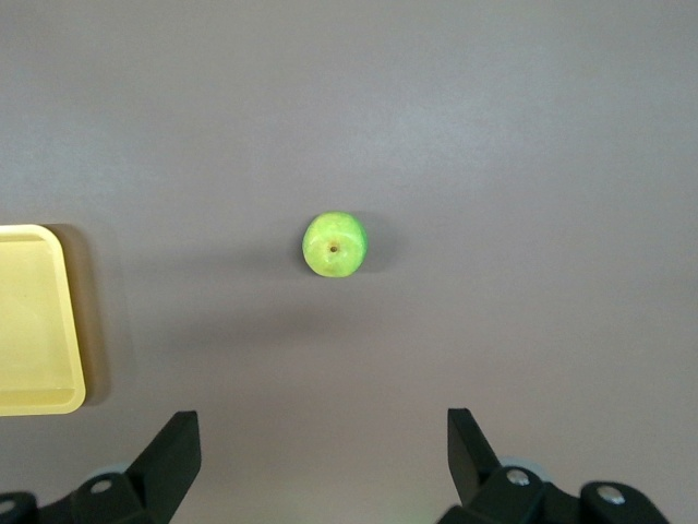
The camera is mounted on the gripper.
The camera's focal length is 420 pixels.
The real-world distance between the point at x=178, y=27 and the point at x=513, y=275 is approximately 0.527 m.
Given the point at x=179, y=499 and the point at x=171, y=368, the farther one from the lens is the point at x=171, y=368.
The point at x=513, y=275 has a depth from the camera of 0.560 m.
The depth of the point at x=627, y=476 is 0.612 m.
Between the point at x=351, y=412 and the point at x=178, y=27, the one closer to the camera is the point at x=178, y=27.
